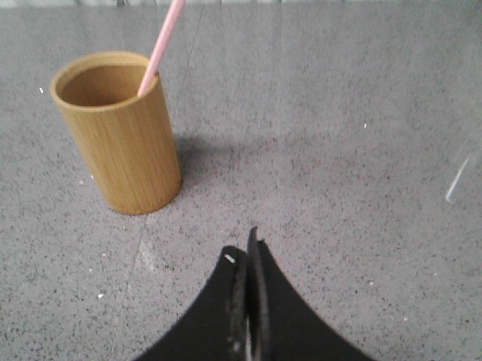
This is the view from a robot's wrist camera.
Prompt: Swinging the camera left or right would put the bamboo cup closer to the centre of view. Which is it?
Response: left

Prompt: Would the bamboo cup be right of centre in a horizontally flipped copy of this image?
Response: yes

